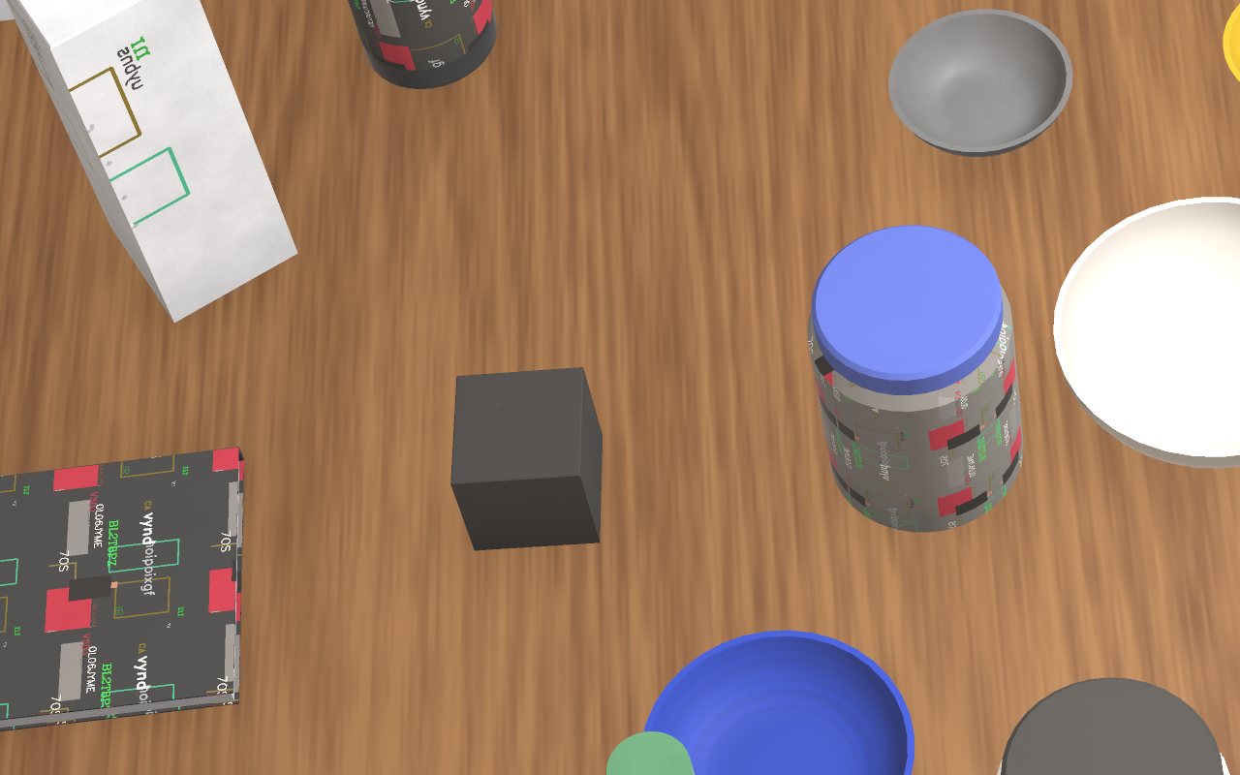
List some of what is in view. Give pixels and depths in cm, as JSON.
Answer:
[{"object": "jar", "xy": [916, 378], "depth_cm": 135.9}, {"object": "bowl", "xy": [980, 81], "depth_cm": 159.0}]

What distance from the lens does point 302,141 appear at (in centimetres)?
163.8

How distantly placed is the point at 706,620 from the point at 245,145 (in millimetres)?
310

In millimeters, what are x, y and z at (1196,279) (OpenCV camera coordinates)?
(262, -49, 1500)

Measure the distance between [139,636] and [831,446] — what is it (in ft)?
1.053

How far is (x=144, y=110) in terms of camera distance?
4.836 ft

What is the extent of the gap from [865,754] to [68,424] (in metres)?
0.424

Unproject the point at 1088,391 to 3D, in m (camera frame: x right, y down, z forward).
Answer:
(0.207, 0.002, 1.462)

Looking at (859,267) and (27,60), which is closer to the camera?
(859,267)

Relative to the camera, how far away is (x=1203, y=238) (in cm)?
149.6

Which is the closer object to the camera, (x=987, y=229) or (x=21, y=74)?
(x=987, y=229)

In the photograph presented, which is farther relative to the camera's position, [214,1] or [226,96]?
[214,1]

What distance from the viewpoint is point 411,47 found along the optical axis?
161.9 centimetres

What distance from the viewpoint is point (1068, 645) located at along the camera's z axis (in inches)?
55.76

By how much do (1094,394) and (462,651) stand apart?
11.90 inches

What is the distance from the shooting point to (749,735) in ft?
4.627

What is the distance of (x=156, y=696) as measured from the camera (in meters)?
1.458

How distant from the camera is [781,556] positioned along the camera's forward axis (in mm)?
1463
